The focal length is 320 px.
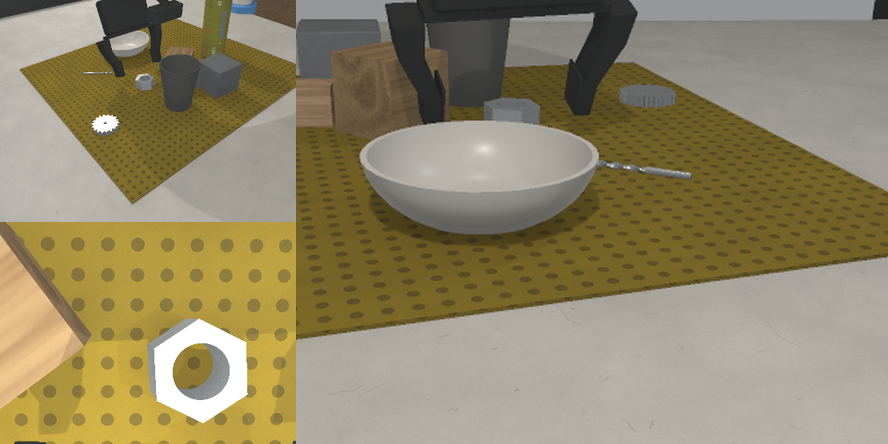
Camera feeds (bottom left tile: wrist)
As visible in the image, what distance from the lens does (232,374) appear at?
114 millimetres

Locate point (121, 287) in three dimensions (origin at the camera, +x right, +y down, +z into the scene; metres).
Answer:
(-0.011, -0.018, 0.124)

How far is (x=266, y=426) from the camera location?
136mm

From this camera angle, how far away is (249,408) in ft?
0.441

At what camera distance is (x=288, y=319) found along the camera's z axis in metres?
0.135

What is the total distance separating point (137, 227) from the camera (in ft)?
0.406

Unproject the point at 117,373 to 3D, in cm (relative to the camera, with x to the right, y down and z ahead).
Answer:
(-1.3, 1.6, 12.6)

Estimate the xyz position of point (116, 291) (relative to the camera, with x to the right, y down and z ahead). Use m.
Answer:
(-0.013, -0.016, 0.124)

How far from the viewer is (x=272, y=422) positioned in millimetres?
136

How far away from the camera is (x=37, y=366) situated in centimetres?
7.2

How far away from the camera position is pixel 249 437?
0.443 feet

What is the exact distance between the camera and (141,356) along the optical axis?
127 millimetres
